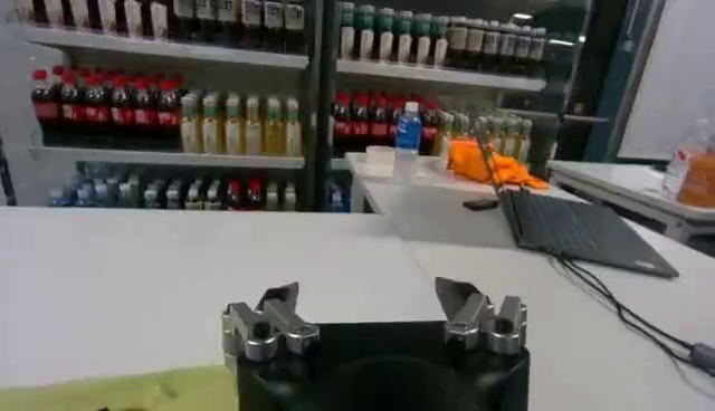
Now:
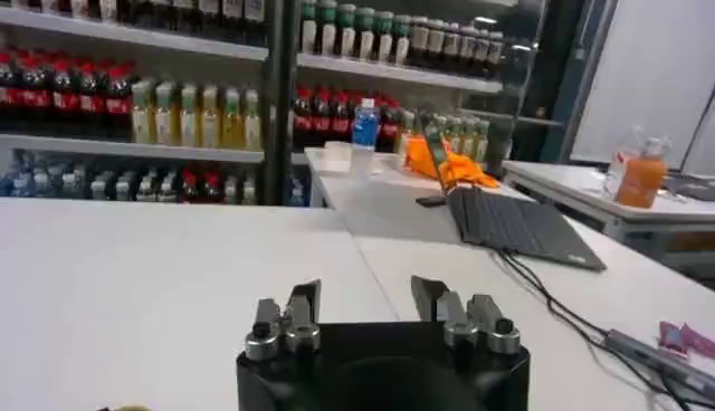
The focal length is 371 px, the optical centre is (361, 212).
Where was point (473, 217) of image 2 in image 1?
[525, 220]
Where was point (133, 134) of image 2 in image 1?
[182, 144]
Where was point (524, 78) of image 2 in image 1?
[569, 75]
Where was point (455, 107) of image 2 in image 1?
[494, 107]
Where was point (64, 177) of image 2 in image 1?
[120, 186]
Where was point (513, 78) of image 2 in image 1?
[557, 75]
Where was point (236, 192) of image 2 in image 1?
[277, 198]
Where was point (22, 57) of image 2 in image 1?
[85, 76]
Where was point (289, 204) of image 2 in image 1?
[330, 210]
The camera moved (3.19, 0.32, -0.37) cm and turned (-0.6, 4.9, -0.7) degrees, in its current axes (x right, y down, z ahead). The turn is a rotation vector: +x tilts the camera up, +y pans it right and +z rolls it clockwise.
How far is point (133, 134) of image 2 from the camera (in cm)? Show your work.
Same point in image 1: (182, 144)
Lens distortion: small
Without the rotation = (182, 144) rotated by (0.6, -4.9, 0.7) degrees = (142, 134)
Parallax in x = 142 − 133 = 9 px, too small to triangulate
Depth ≈ 126.5 cm
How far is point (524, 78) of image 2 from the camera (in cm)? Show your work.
Same point in image 1: (569, 75)
Lens distortion: small
Without the rotation = (569, 75) rotated by (0.6, -4.9, 0.7) degrees = (531, 79)
Parallax in x = 531 − 524 = 7 px, too small to triangulate
Depth ≈ 148.5 cm
